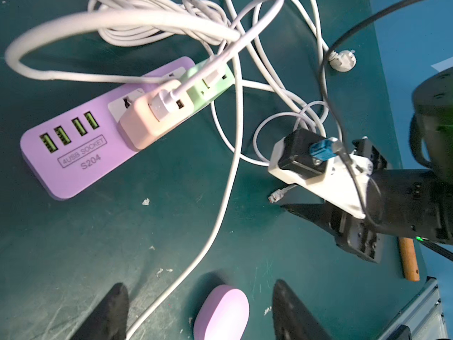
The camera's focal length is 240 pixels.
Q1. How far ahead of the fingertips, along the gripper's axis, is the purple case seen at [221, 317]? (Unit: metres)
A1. 0.068 metres

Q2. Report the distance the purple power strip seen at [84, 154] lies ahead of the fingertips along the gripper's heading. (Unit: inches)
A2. 3.3 inches

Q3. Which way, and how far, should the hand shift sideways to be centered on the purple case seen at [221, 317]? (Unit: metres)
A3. right 0.020 metres

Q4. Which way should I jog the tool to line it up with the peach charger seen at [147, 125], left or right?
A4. left

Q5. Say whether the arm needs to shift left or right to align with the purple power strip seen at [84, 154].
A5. left

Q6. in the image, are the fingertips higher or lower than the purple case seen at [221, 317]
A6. higher

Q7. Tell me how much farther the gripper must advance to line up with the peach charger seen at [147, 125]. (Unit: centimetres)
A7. 7.7 centimetres

